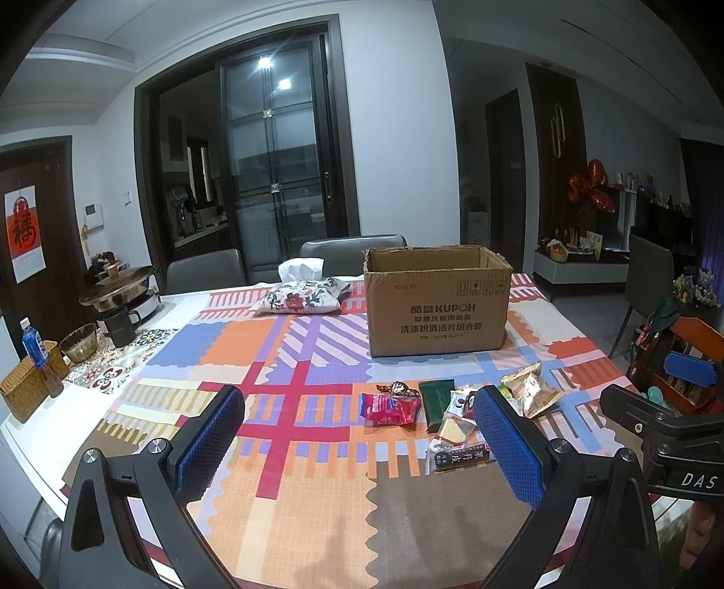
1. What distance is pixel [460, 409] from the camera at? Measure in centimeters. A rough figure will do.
32 cm
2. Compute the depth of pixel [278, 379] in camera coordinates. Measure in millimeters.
437 mm
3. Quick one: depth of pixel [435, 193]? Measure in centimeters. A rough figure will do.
147 cm
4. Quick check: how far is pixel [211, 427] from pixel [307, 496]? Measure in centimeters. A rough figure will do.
23 cm
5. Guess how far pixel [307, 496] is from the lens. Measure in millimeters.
244 mm
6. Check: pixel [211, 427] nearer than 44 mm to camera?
No
